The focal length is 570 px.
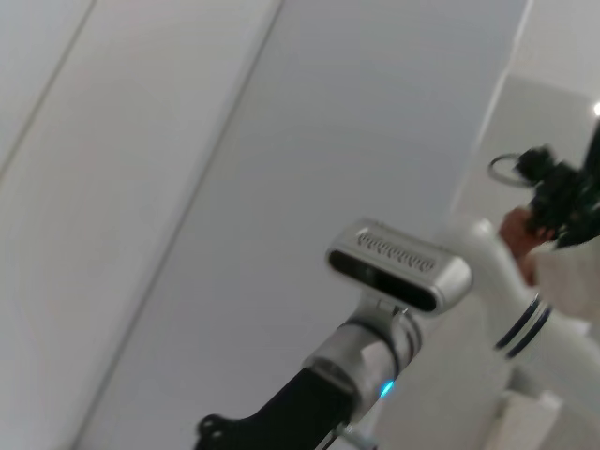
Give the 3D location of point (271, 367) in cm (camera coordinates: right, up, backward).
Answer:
(-3.3, -20.7, -84.3)

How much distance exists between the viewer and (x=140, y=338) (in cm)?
88.0

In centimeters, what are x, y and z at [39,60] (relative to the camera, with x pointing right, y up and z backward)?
(-23.1, 15.3, -52.6)

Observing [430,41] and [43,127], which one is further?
[430,41]

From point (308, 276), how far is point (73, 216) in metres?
0.36

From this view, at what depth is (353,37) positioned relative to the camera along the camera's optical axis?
94.0 cm

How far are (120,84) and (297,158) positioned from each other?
13.21 inches

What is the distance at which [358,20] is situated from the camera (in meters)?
0.94

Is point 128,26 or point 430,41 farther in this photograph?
point 430,41

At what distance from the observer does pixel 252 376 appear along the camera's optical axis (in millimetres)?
844

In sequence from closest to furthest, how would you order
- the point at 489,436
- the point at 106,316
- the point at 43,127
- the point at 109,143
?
the point at 43,127 < the point at 109,143 < the point at 106,316 < the point at 489,436

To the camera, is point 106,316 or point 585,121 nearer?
point 106,316

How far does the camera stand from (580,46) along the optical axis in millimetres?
1849

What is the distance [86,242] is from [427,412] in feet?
4.51

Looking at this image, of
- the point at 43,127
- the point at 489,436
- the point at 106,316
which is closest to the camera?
the point at 43,127

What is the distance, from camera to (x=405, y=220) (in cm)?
86.8

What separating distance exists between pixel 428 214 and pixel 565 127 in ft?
3.83

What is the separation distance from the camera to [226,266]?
2.918ft

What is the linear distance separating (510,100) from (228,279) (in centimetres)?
133.6

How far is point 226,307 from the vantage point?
0.87 metres

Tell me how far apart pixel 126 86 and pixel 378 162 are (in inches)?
15.90

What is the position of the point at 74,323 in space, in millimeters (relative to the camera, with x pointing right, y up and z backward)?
(-280, -123, -736)

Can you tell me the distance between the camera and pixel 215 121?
90.2 cm
